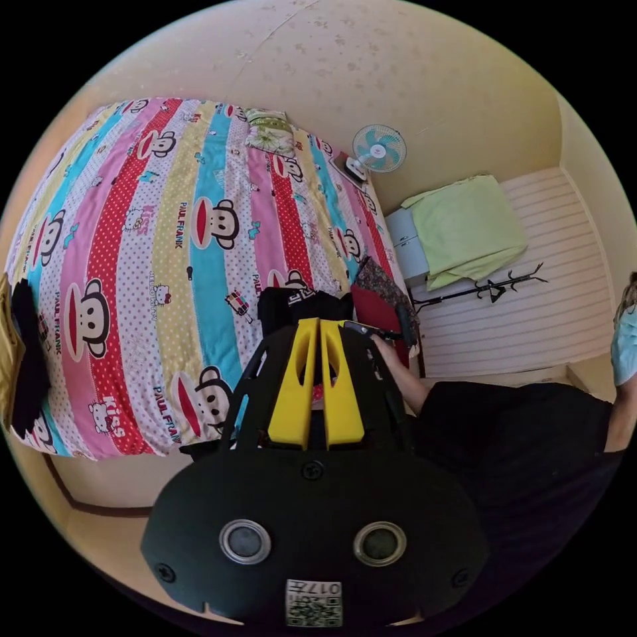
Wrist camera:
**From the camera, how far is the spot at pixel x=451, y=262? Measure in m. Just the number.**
1.533

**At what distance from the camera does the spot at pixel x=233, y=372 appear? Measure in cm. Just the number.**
47.7

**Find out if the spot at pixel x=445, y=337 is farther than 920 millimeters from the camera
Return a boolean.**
True

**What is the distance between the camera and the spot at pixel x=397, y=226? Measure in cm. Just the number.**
185.9

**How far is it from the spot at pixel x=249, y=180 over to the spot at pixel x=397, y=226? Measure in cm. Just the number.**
179.9

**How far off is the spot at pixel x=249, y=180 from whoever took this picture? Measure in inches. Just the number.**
23.4

